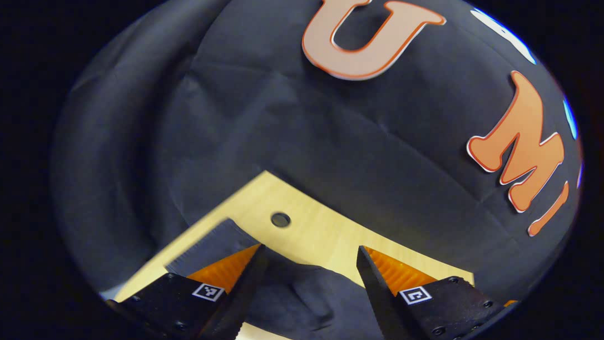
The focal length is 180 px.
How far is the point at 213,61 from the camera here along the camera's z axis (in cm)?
39.9

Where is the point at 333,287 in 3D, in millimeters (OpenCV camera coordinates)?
(72, 320, 336)

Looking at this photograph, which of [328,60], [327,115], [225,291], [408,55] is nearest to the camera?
[225,291]

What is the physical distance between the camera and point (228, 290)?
72mm

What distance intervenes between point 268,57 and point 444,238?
32.36 inches

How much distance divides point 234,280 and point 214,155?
0.616 m

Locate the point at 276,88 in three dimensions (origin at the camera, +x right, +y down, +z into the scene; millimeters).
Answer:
(-78, -274, 475)

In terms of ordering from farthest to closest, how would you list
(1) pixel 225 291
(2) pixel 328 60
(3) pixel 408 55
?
1. (2) pixel 328 60
2. (3) pixel 408 55
3. (1) pixel 225 291

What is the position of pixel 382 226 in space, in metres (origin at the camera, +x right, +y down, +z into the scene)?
(0.262, 0.209, 0.508)

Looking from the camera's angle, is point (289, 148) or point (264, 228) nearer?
point (264, 228)

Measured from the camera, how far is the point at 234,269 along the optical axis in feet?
0.323

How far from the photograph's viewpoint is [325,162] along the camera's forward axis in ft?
1.663

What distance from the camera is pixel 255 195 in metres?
0.528

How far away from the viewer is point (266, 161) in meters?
0.618

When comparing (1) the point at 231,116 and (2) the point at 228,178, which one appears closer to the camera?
(1) the point at 231,116

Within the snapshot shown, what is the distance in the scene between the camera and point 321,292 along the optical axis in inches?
12.47

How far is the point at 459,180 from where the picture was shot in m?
0.295

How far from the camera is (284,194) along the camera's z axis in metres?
0.581

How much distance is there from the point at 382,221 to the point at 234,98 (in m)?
0.642

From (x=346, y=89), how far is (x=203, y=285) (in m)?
0.439

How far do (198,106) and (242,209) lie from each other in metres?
0.414

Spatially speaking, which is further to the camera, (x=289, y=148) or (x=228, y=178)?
(x=228, y=178)

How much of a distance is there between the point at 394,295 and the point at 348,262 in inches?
16.72
